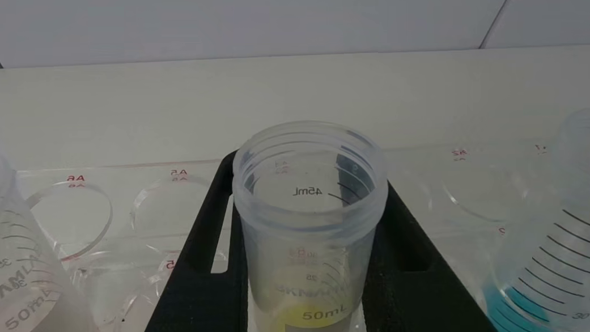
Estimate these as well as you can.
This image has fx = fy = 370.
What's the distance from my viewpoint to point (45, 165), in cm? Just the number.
20
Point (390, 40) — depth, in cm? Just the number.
29
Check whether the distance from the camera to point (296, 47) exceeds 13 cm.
yes
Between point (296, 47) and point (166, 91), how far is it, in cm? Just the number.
10
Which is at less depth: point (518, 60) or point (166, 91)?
point (166, 91)
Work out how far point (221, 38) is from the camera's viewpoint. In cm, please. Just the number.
27
